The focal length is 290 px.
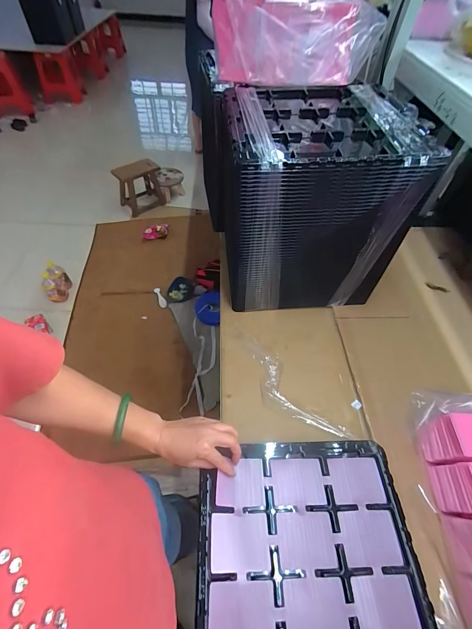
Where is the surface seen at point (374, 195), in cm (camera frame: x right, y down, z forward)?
(25.0, -21.5, 53.3)

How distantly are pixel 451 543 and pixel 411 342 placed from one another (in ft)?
1.343

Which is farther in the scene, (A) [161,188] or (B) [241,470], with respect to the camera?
(A) [161,188]

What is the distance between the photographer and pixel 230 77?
670 millimetres

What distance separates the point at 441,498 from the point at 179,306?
1339 millimetres

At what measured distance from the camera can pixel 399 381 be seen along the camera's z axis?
0.677 m

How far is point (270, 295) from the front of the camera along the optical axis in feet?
2.542

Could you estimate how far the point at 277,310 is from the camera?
0.803m

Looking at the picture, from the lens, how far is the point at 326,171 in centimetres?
49.2

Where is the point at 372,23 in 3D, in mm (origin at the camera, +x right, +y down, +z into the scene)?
(268, -574, 581)

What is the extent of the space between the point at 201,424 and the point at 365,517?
0.313 m

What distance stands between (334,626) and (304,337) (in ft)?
1.692

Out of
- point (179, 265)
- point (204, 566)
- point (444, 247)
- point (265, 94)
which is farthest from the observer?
point (179, 265)

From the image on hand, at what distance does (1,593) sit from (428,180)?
69.8 centimetres

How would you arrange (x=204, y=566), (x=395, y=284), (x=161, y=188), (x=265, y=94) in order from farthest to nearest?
(x=161, y=188) → (x=395, y=284) → (x=265, y=94) → (x=204, y=566)

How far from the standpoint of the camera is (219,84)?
0.680m

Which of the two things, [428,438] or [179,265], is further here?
[179,265]

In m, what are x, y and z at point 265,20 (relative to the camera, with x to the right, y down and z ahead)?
(0.059, -0.592, 0.593)

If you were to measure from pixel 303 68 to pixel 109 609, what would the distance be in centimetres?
90.4

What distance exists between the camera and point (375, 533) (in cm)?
47.7

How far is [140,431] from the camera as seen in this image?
1.489 ft

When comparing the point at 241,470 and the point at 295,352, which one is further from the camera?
the point at 295,352

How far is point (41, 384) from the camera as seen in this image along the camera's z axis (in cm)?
32.0
